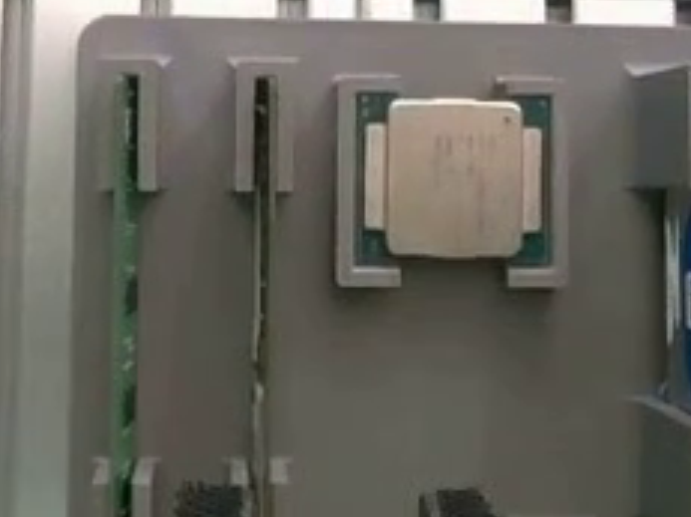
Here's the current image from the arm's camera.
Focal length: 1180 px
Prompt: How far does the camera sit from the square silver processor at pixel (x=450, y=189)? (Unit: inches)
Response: 12.8 inches

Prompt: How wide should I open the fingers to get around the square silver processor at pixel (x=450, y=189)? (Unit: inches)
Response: 1.9 inches

